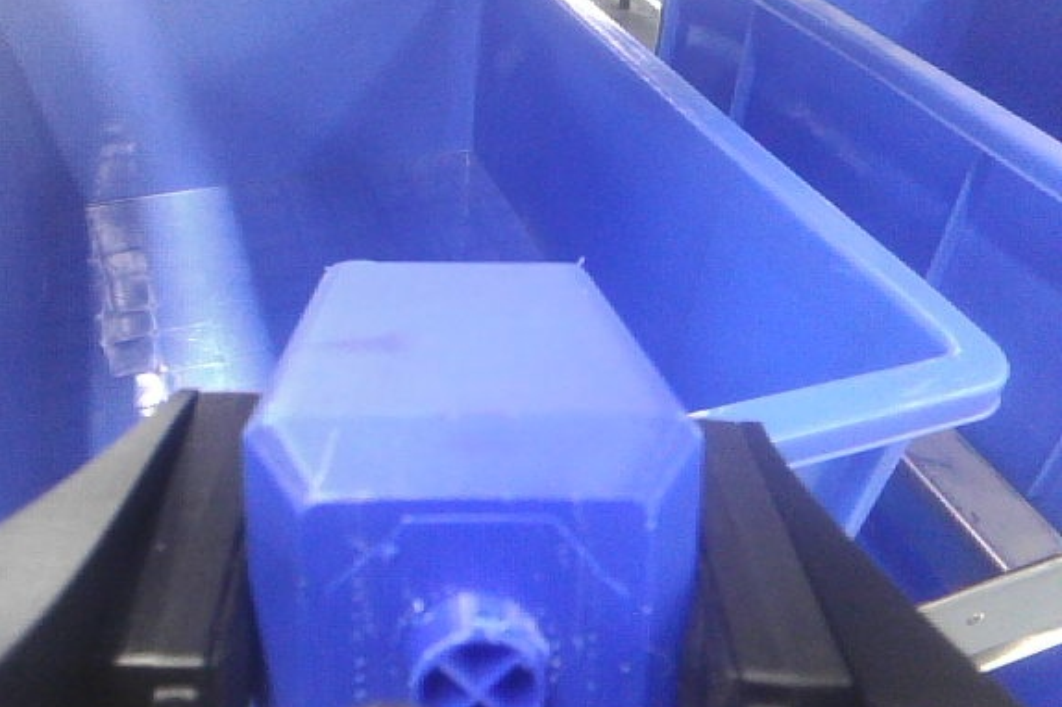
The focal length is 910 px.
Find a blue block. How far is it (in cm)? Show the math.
Position in the image: (476, 454)
Edges: (246, 510), (696, 510)
Span in the image = 696 - 246 = 450 px
Real span ≈ 4.2 cm
Depth = focal length * real span / span in the image = 910 * 4.2 / 450 = 8.5 cm
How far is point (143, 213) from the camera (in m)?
0.641
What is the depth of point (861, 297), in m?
0.333
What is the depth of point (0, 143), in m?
0.486
